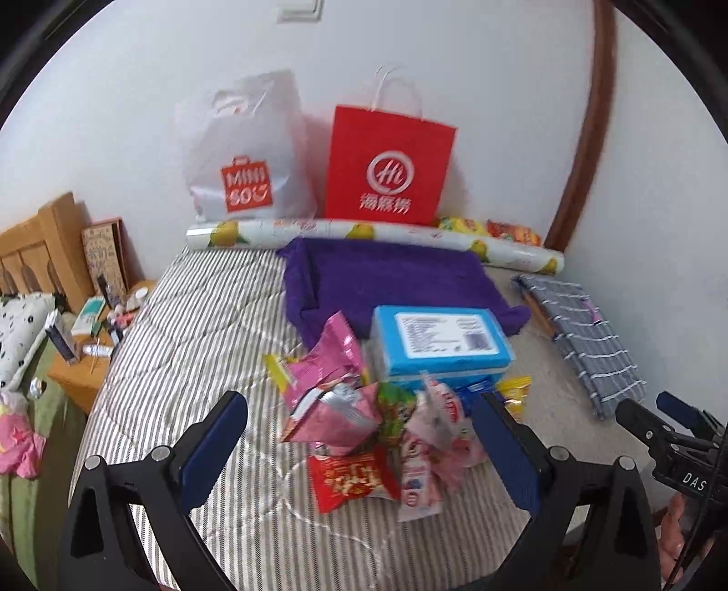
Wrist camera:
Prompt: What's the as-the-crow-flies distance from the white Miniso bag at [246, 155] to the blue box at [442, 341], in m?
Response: 0.413 meters

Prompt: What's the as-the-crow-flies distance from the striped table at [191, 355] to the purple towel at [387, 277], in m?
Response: 0.322 meters

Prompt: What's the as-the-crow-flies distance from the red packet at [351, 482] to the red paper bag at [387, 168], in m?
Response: 0.482 meters

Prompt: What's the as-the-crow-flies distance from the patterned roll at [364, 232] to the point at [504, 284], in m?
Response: 0.312 meters

